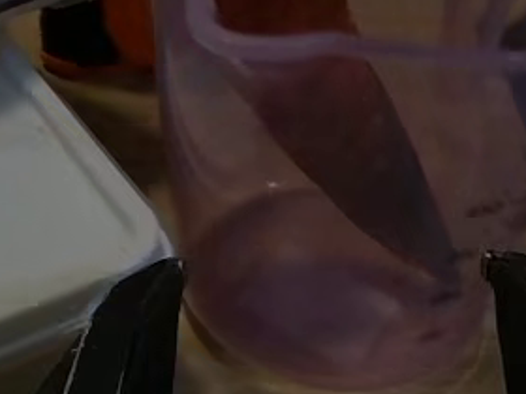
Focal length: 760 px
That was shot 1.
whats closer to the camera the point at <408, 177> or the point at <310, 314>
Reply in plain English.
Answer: The point at <408, 177>.
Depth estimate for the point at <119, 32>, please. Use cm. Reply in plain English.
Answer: Maybe 31.2 centimetres.
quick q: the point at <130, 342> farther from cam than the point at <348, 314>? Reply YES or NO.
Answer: NO
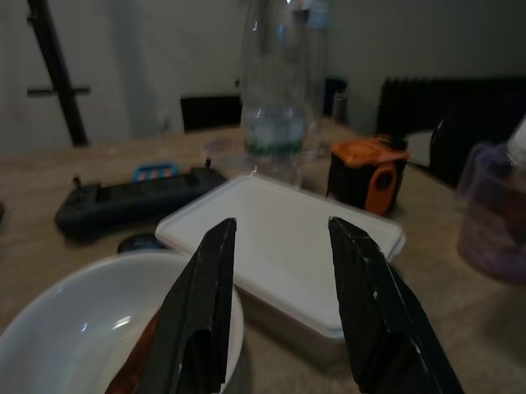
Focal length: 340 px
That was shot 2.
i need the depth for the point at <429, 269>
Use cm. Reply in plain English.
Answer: I'd estimate 34.5 centimetres.
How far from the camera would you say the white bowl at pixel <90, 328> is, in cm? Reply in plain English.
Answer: Around 25.4 centimetres.
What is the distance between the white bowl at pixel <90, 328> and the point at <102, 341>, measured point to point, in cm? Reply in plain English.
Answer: ~1.4 centimetres
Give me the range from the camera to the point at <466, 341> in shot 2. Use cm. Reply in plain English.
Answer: Roughly 27.1 centimetres from the viewpoint.
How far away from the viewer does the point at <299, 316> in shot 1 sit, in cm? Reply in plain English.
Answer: Somewhere near 19.1 centimetres.
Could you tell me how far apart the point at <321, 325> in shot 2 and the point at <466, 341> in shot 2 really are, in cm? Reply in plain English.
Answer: They're about 14.3 centimetres apart.
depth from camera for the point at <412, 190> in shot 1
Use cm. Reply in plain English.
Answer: Estimated at 15.4 centimetres.
